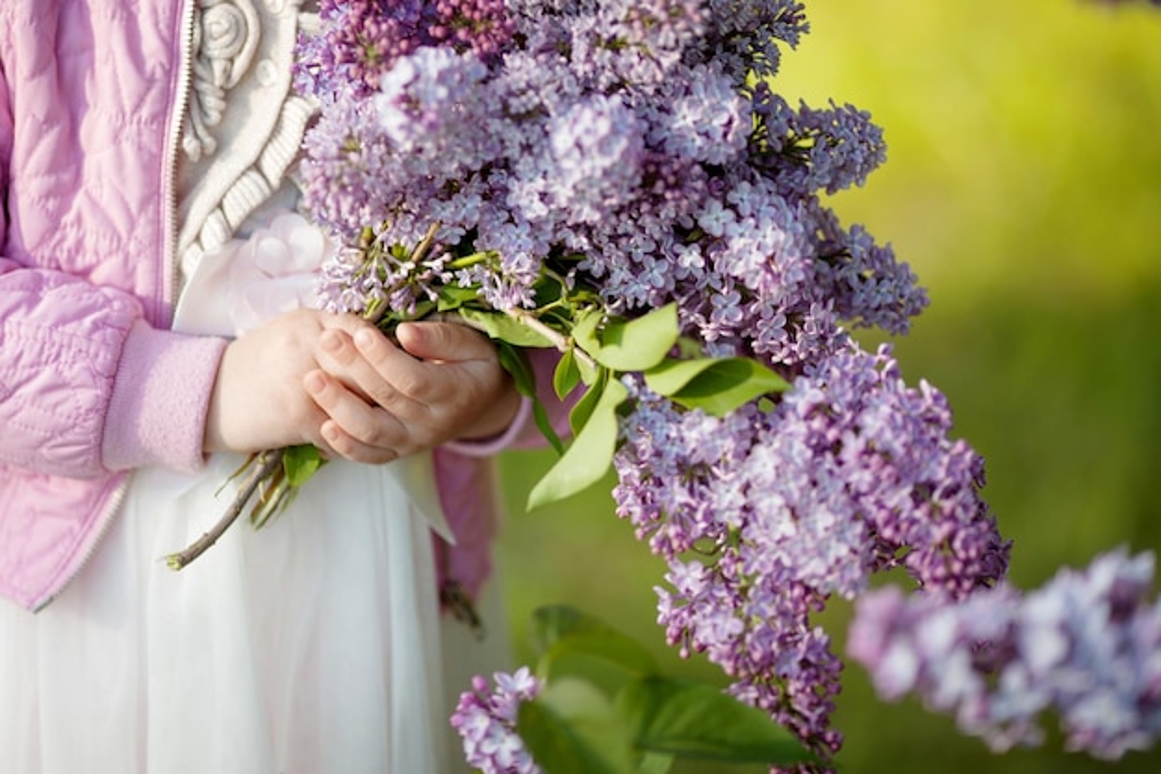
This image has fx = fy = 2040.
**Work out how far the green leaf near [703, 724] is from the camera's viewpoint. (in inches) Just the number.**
30.5

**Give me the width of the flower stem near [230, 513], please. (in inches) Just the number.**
0.3

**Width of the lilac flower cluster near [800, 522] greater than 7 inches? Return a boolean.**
false

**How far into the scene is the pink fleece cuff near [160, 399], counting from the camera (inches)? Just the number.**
38.0

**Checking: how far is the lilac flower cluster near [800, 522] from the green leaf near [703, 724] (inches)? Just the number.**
3.5

